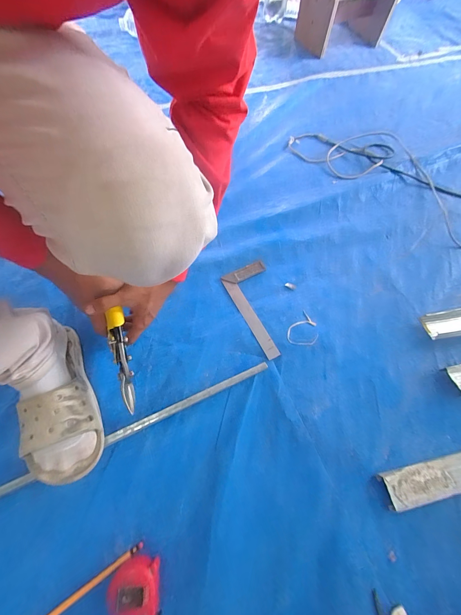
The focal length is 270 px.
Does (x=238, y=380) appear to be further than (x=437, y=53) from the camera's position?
No

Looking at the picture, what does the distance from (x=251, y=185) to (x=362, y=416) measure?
61.0cm

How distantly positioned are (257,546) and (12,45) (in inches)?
24.75

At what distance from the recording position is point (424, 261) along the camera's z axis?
643 millimetres

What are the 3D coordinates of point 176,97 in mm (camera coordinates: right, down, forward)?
(-68, -265, 343)

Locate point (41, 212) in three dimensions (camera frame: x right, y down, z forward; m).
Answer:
(-0.142, -0.072, 0.205)

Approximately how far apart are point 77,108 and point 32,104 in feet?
0.107

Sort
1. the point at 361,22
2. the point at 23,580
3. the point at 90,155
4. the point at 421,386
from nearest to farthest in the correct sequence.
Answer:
the point at 90,155, the point at 23,580, the point at 421,386, the point at 361,22

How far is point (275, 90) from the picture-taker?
0.936 meters

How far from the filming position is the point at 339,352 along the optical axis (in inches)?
21.05

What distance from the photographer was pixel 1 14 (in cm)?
19.8

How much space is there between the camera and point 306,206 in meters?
0.696

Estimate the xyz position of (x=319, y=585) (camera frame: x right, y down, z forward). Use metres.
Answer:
(0.127, 0.395, 0.388)

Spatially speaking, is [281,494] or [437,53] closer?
[281,494]

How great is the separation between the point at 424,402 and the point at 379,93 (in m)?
1.109

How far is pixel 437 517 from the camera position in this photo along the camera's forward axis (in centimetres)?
42.5

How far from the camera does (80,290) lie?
1.282 feet

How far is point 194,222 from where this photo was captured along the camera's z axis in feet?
0.733

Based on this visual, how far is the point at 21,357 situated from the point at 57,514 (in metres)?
0.243

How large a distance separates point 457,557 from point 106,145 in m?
0.684

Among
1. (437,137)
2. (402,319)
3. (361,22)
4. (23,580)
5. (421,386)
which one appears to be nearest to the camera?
(23,580)

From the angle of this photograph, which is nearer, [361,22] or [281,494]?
[281,494]

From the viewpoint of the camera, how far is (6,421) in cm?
45.2
